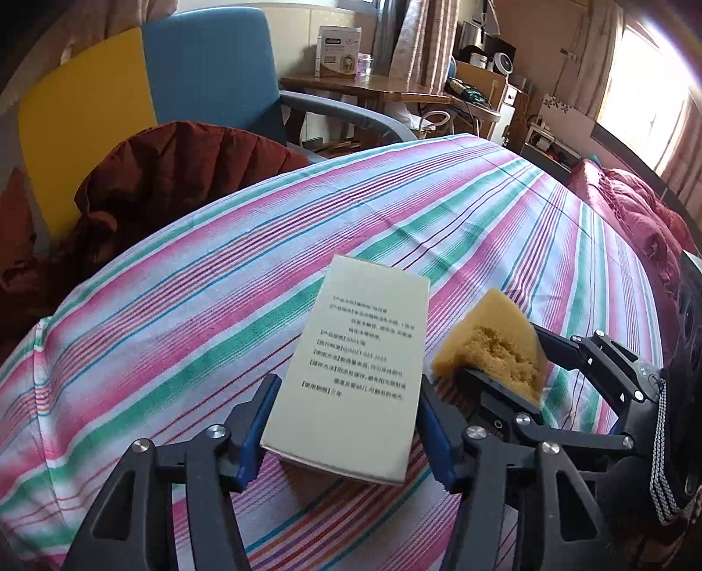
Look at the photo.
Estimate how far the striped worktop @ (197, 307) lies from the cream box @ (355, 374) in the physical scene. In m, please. I get 0.125 meters.
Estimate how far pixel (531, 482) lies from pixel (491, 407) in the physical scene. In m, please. I get 0.053 meters.
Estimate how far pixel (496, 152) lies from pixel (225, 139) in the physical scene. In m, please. I get 0.521 meters.
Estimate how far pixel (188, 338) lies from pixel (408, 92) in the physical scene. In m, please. I get 0.940 meters.
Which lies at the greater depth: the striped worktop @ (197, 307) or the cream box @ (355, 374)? The striped worktop is the farther one.
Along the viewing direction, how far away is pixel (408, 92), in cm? 66.3 centimeters, roughly.
